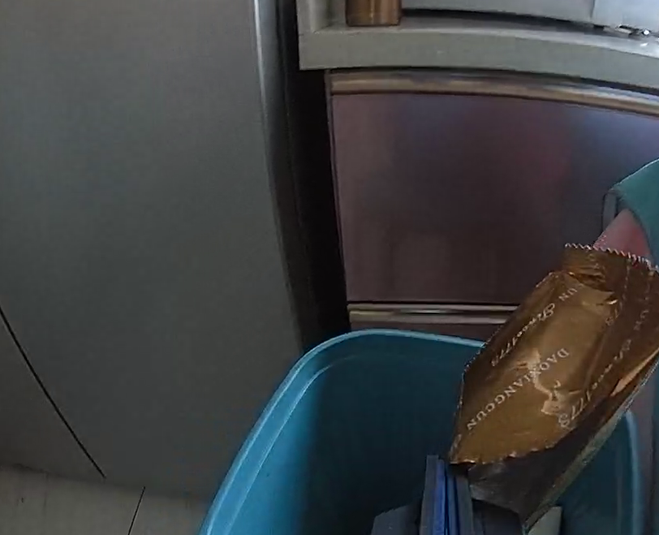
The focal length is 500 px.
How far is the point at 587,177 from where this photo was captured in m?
0.538

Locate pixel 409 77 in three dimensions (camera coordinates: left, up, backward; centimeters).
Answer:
(-7.9, 21.2, -52.3)

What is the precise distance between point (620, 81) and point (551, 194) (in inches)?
6.52

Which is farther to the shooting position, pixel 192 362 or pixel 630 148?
pixel 192 362

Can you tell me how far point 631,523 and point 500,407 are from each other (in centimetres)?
13.5

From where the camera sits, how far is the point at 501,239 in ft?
1.996

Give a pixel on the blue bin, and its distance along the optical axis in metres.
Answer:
(308, 464), 0.280 metres

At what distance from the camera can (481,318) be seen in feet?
2.203

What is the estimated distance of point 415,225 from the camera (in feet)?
2.037

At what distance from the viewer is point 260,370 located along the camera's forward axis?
0.666 m

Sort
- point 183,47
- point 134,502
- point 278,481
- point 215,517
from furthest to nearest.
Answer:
1. point 134,502
2. point 183,47
3. point 278,481
4. point 215,517

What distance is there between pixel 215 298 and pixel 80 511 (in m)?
0.702

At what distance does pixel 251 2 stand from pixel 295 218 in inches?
10.11

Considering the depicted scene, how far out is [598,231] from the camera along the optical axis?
1.877 feet

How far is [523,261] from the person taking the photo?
61.8 centimetres

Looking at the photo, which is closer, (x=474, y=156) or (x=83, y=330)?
(x=474, y=156)

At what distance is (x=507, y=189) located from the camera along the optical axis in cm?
56.9

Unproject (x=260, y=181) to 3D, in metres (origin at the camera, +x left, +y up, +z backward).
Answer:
(0.074, 0.090, -0.519)
